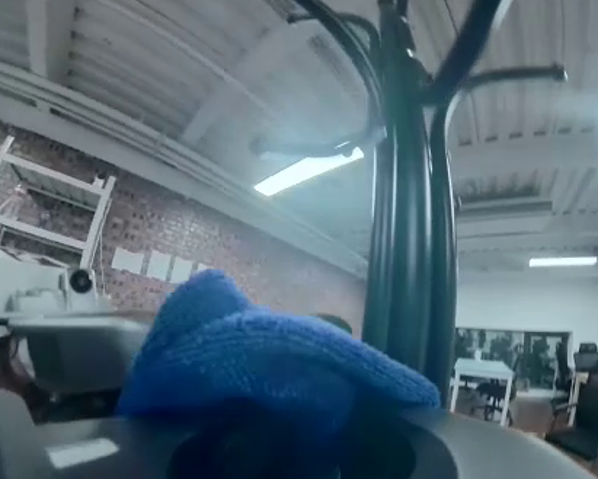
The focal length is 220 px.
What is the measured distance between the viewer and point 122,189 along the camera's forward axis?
2.053 metres

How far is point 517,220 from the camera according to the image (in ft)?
6.838

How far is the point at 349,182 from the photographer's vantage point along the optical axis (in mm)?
2663

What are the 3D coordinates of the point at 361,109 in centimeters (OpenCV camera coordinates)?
(52.8, -117.3, 183.3)

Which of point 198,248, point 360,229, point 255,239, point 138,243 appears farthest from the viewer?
point 360,229

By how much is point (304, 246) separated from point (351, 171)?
165.4 cm

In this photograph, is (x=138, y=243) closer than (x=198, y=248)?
Yes

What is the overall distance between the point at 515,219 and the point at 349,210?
2.349 meters

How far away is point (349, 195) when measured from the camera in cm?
262.1

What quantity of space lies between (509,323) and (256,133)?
5400 millimetres

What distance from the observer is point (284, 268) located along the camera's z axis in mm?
3543

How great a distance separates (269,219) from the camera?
3387mm

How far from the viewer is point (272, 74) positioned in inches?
65.21

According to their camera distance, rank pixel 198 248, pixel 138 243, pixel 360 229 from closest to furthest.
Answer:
pixel 138 243 → pixel 198 248 → pixel 360 229

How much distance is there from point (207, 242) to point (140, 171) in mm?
1120

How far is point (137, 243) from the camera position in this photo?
2.114 meters

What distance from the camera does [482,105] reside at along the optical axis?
138.7 centimetres

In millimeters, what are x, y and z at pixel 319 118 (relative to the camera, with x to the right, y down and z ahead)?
(174, -1153, 2018)

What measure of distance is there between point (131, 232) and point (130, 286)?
55.6 centimetres

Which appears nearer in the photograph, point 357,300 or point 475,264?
point 475,264

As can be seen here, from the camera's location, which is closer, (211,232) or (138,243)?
(138,243)

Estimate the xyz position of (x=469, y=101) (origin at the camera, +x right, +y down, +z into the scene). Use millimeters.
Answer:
(1341, -1207, 1405)

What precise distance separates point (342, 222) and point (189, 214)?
241.1 cm
